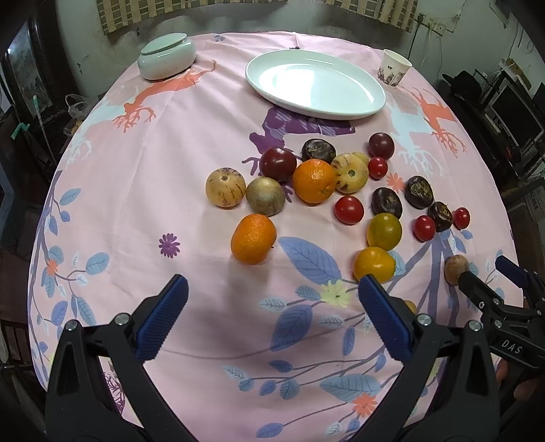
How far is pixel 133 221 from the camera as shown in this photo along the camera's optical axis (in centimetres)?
20.9

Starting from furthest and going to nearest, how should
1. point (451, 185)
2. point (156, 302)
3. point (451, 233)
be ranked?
point (451, 185) > point (451, 233) > point (156, 302)

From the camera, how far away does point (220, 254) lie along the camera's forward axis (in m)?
0.202

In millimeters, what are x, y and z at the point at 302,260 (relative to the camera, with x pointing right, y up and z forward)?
(30, -44, 205)

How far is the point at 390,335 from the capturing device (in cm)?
6.7

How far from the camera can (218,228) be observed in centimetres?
21.4

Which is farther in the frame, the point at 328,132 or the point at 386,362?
the point at 328,132

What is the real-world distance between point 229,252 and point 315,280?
0.295 ft

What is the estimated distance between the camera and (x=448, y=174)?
26.8cm

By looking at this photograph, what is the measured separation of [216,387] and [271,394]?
53 millimetres

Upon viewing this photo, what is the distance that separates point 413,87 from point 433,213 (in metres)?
0.394

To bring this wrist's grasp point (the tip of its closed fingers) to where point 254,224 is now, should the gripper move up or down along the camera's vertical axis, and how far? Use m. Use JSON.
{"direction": "up", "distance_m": 0.028}

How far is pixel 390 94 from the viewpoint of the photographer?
351mm

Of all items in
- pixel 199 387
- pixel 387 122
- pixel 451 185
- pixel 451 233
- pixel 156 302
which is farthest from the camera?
pixel 387 122

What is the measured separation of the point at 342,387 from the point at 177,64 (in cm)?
59.2

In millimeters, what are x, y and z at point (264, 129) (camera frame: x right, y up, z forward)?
(-11, 121, 273)

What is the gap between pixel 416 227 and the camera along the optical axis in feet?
0.698

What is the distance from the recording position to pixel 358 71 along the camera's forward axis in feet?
1.123

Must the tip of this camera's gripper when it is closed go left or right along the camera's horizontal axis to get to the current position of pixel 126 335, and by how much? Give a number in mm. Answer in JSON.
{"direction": "left", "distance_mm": 55}

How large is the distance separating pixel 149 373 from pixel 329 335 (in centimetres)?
18.9

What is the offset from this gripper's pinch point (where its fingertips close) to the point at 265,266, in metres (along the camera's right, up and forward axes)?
(-0.007, -0.014, 0.069)

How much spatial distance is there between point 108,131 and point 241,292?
35.7cm

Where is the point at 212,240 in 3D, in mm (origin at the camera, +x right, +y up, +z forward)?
(-61, -25, 207)

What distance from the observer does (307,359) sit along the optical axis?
15.9 centimetres

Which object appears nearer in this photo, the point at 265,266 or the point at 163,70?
the point at 265,266

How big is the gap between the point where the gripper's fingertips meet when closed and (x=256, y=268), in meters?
0.071

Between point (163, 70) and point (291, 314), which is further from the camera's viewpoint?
point (163, 70)
